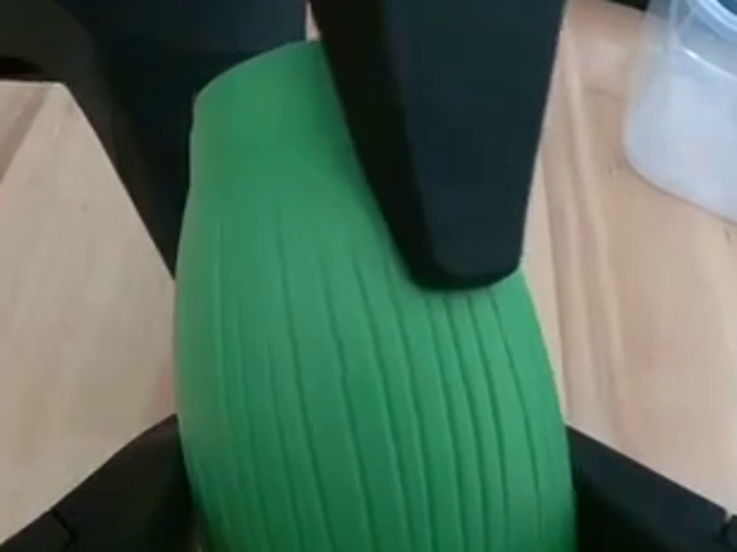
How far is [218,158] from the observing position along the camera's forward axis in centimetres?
8.6

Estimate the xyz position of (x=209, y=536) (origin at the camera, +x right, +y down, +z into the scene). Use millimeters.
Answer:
(-17, 27, 79)

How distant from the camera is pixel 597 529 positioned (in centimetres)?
8.3

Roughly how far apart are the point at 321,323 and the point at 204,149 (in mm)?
28

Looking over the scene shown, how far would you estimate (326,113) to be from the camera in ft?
0.276

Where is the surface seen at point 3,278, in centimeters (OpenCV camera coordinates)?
(-11.6, 0.1, 23.7)

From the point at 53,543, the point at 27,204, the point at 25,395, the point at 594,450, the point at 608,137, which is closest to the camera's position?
the point at 53,543

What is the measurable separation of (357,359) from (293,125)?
27mm

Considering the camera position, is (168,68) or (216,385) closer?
(216,385)

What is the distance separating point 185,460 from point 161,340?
161mm

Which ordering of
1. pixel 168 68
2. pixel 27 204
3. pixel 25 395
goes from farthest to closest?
pixel 27 204, pixel 25 395, pixel 168 68

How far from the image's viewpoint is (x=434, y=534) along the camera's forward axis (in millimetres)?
72

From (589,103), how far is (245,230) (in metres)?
0.342

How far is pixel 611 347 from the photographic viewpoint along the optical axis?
0.963 feet

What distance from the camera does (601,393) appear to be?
0.278 meters

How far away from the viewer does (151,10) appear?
0.124 metres

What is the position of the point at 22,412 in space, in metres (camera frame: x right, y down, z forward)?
(-0.099, 0.039, 0.212)

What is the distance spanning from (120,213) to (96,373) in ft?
0.215

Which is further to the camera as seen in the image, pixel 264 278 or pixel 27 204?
pixel 27 204

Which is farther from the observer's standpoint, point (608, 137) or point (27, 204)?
point (608, 137)

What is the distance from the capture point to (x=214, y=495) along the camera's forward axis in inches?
3.04

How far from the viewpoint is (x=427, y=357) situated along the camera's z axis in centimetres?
7.5
